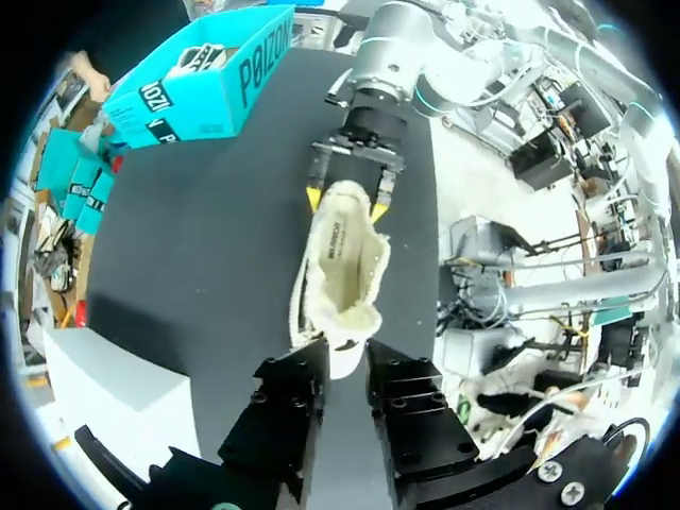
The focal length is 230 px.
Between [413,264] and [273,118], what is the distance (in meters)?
0.372

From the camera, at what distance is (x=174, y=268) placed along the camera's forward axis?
10.70 inches

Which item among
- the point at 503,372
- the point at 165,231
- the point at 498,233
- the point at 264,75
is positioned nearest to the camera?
the point at 165,231

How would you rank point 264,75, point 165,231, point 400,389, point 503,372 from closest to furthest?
1. point 400,389
2. point 165,231
3. point 264,75
4. point 503,372

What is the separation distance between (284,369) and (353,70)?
342mm

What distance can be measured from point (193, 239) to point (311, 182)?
0.201m

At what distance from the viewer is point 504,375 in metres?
1.195

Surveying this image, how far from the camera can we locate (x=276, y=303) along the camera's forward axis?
0.984 ft

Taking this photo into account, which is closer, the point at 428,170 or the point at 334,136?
the point at 334,136

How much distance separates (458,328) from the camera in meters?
1.034

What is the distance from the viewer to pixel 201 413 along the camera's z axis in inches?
9.32

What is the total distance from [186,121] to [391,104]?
0.335 m

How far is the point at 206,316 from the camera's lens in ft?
0.895

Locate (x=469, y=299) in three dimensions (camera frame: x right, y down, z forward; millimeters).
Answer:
(630, 193, 1023)

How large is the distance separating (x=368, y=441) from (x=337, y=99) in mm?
529

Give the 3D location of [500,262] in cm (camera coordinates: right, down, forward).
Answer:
(76.9, 0.7, 92.9)

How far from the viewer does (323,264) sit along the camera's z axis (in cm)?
30.3

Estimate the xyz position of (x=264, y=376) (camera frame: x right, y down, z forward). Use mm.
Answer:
(-32, 44, 74)

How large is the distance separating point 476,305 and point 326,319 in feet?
3.462

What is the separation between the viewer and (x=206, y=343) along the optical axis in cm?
26.5

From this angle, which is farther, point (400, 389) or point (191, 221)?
point (191, 221)

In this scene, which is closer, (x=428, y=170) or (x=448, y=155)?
(x=428, y=170)

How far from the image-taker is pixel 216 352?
26.6cm
